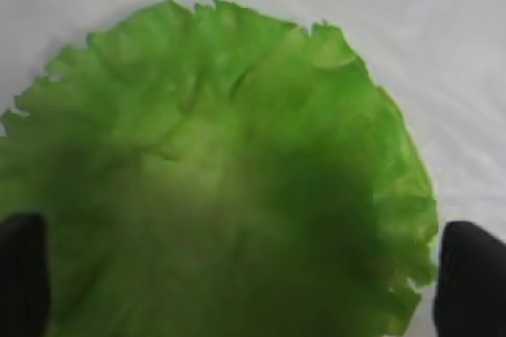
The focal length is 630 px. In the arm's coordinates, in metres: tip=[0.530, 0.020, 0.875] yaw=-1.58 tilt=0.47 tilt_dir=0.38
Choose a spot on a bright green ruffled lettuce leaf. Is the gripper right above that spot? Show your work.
Bright green ruffled lettuce leaf: pixel (208, 230)
Going straight down, the gripper lands at: (278, 226)
Offset right in the picture ≈ -0.018 m
Offset up in the picture ≈ -0.001 m
Picture right, in the arm's axes = (cos(yaw), sin(yaw)) = (cos(-1.58), sin(-1.58)) = (-0.009, -1.000)
Picture up, in the arm's axes = (-sin(yaw), cos(yaw)) = (1.000, -0.009)
Move = offset right · picture right + offset up · picture up = -0.018 · (-0.009, -1.000) + (-0.001) · (1.000, -0.009) = (-0.001, 0.018) m
New position = tip + move = (0.530, 0.020) + (-0.001, 0.018) = (0.529, 0.038) m
Distance to move = √((-0.001)² + 0.018²) = 0.018 m
Lined up (within 0.02 m)? 0.018 < 0.02, so yes
